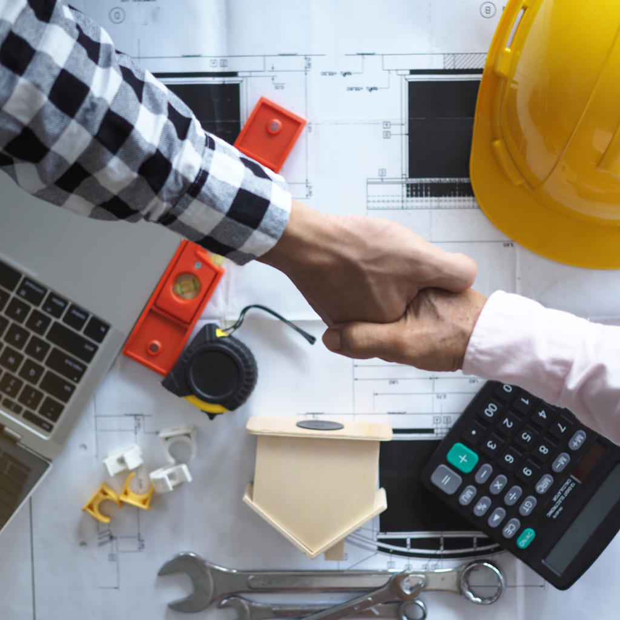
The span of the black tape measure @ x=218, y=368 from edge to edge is 64 mm.
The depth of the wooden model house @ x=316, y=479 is 562 mm.
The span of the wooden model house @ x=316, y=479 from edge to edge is 120 mm.
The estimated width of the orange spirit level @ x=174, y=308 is 41 mm.
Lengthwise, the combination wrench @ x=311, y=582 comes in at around 278 mm.
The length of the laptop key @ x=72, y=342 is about 40 mm.
